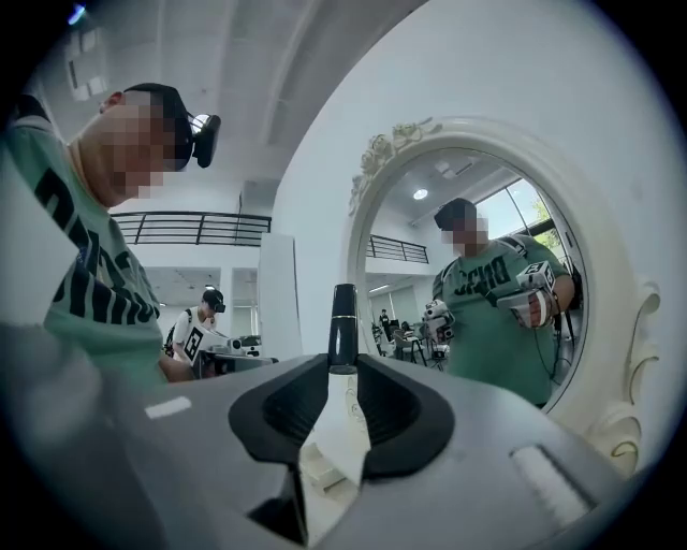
How far off is point (230, 405) from whoever took this picture? Answer in cm. Return JSON. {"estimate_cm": 4.3}
i need the depth for the tube
Answer in cm. Return JSON. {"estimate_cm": 11.9}
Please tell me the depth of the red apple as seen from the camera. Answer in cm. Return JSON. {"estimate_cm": null}
